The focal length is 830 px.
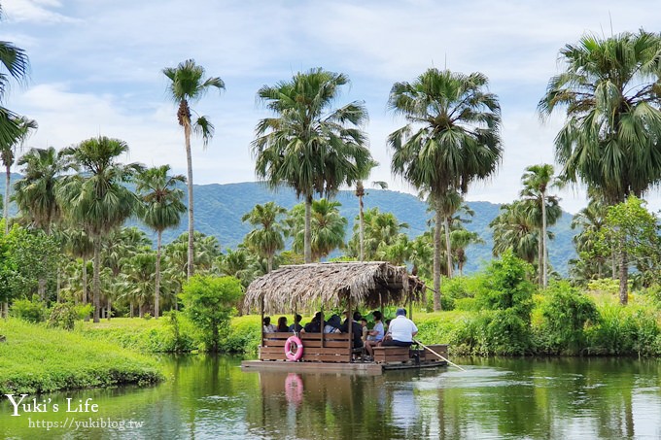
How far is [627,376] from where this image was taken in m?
21.3

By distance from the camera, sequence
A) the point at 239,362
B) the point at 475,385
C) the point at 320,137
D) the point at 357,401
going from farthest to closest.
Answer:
the point at 320,137
the point at 239,362
the point at 475,385
the point at 357,401

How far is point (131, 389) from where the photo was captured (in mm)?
19859

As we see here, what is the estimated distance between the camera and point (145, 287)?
237ft

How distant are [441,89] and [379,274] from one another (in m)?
16.9

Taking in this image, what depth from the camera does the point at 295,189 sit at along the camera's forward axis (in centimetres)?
3938

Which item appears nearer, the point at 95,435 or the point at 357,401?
the point at 95,435

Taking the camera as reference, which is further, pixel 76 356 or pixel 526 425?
pixel 76 356

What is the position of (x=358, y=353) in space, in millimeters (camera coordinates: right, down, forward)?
(815, 3916, 24328)

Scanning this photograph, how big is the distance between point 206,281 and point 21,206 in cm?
2317

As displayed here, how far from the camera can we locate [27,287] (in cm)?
3284

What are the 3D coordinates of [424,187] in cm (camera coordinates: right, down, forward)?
(478, -163, 4212)

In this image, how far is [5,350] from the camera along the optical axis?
68.3ft

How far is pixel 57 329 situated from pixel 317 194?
50.3 feet

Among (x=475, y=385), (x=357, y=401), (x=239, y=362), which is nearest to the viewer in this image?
(x=357, y=401)

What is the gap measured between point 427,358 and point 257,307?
5524 mm

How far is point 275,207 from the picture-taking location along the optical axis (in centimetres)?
6944

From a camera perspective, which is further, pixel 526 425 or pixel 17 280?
pixel 17 280

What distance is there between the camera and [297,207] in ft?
237

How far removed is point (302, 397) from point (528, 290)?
14.7m

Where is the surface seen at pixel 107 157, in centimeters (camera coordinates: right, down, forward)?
(-1287, -359, 4772)

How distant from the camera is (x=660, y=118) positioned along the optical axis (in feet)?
102

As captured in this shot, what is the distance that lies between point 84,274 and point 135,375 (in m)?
44.4
